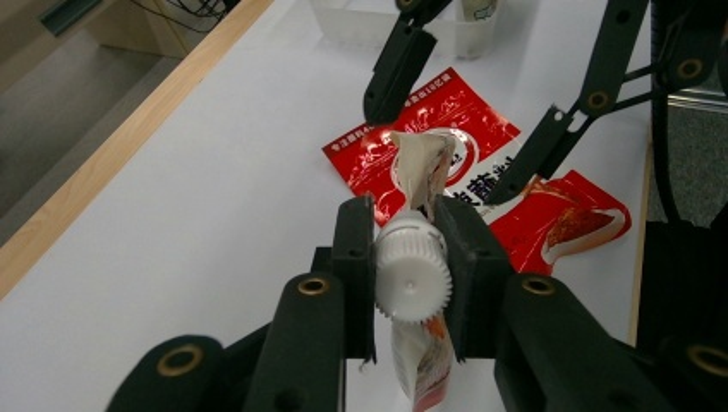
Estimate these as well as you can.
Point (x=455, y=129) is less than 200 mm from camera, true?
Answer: no
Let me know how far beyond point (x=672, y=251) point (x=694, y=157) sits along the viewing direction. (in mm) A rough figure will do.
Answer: 520 mm
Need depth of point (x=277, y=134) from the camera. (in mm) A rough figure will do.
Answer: 401 mm
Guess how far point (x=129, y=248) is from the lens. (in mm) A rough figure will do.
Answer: 353 mm
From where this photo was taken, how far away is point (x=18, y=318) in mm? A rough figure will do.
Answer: 332 mm
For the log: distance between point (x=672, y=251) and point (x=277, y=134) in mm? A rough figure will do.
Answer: 406 mm
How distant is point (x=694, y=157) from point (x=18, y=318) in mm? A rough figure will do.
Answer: 1231 mm
